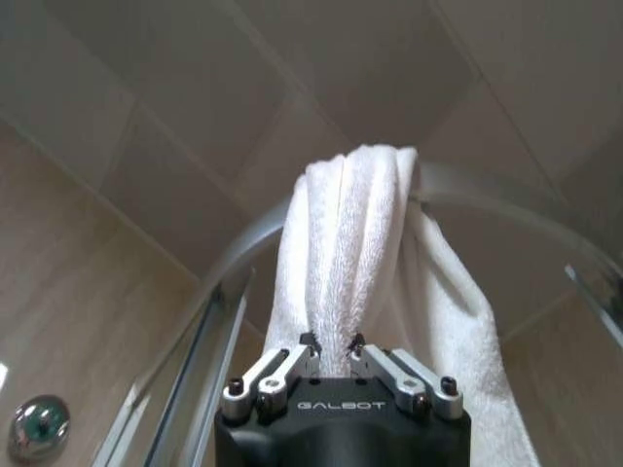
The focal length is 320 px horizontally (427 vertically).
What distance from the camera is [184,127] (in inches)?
32.55

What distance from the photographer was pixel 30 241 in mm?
768

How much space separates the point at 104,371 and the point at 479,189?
832 mm

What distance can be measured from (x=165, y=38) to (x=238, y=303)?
1.750ft

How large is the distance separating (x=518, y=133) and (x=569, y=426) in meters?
0.570

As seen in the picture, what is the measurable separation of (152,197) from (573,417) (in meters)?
1.216

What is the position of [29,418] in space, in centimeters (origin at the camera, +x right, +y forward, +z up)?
(-53.7, 60.1, -26.1)

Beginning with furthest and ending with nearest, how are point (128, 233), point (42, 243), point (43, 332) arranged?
point (128, 233), point (42, 243), point (43, 332)

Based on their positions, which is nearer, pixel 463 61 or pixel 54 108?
pixel 463 61

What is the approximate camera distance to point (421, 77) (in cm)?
73.1

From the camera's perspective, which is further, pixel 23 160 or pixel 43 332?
pixel 23 160

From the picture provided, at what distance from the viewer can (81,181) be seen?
919 millimetres

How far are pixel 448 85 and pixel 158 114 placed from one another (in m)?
0.721

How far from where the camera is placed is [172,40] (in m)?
0.743

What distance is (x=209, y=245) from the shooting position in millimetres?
970

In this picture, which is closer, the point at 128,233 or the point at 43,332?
the point at 43,332

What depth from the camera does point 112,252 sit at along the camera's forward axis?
35.19 inches

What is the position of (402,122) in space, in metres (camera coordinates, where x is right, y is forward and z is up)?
(0.222, 0.776, 0.212)

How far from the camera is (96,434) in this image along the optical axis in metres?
0.670

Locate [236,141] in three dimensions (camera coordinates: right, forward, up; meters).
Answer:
(-0.200, 0.830, 0.187)

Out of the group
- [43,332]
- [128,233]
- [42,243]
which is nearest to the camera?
[43,332]

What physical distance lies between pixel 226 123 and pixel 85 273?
46.9 cm

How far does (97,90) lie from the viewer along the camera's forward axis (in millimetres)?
807
